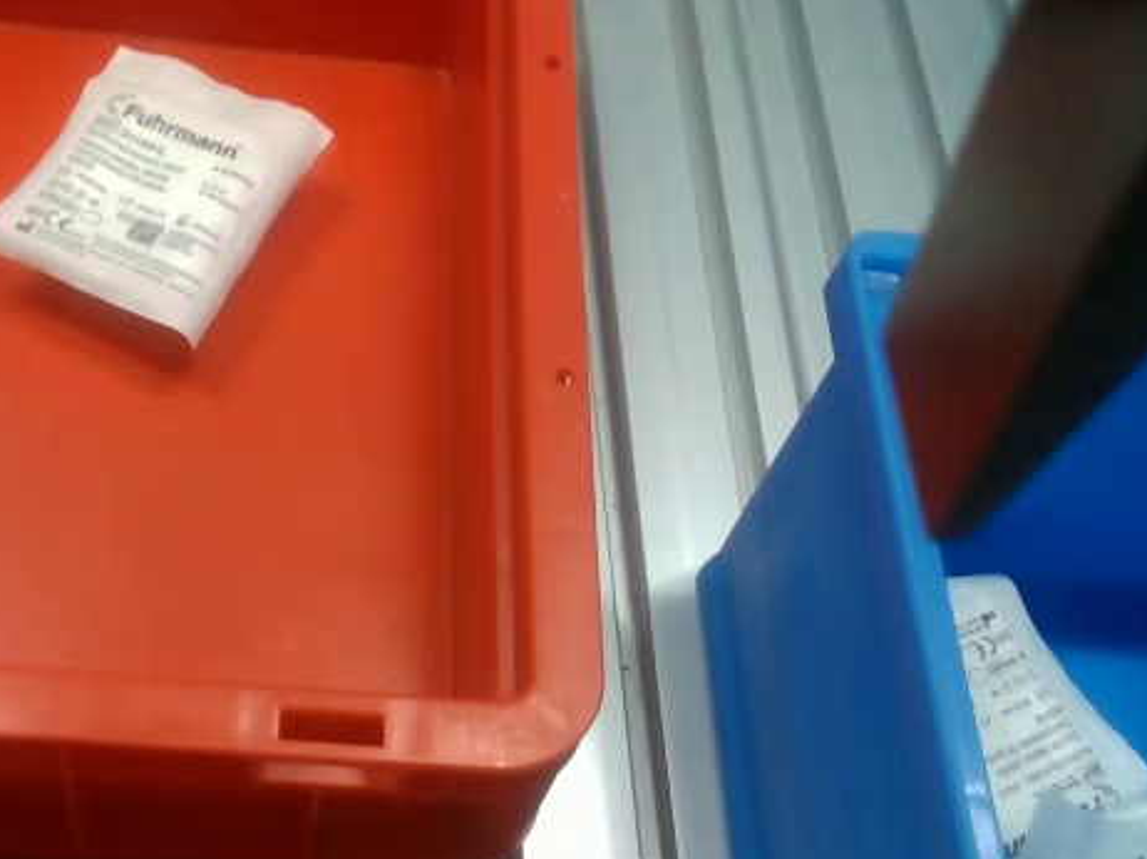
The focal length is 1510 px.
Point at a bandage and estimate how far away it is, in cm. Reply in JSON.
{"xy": [157, 187], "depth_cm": 43.1}
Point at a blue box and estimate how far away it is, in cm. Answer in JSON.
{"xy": [825, 795], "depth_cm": 32.9}
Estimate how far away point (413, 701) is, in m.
0.308
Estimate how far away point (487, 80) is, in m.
0.428
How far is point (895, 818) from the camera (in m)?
0.293
